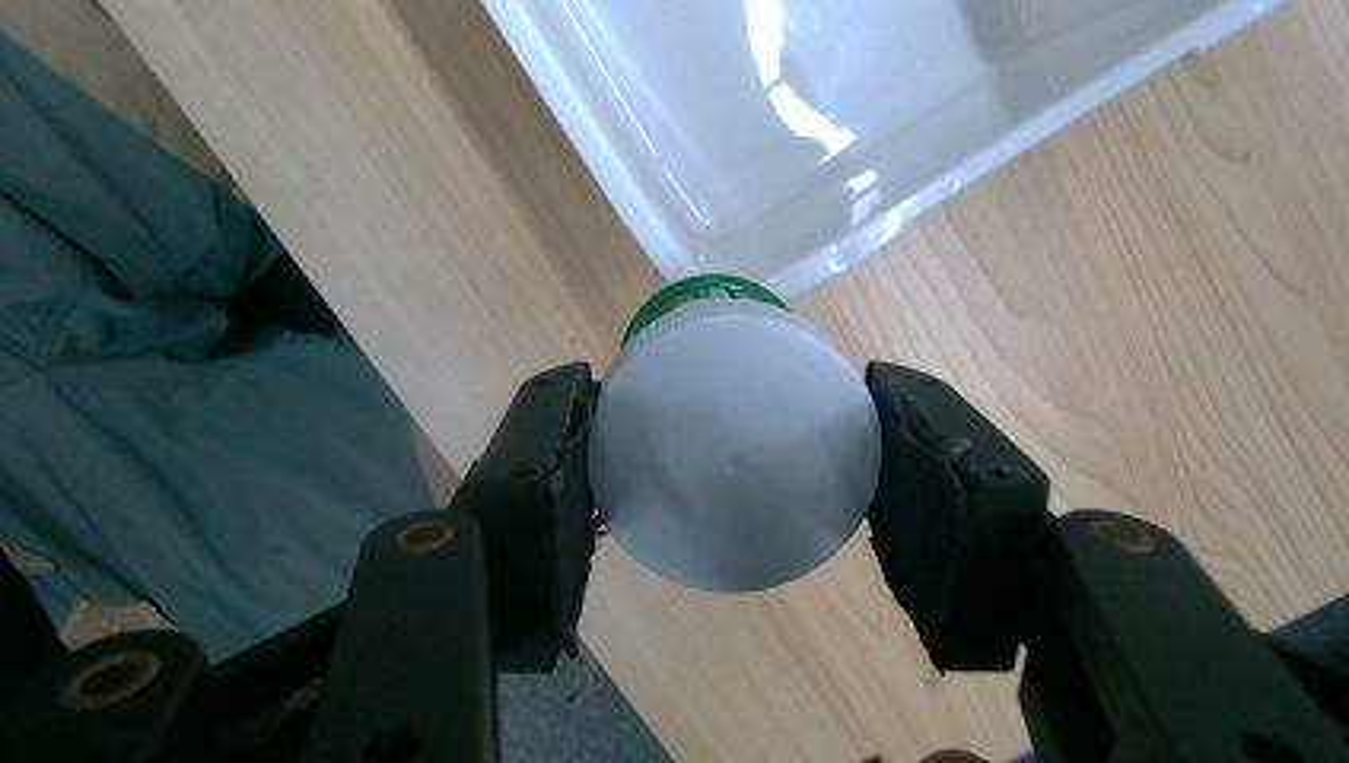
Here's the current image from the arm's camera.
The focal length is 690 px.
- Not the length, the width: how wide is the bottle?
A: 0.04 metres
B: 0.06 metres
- A
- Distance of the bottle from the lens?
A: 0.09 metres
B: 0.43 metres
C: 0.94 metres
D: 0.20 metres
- A
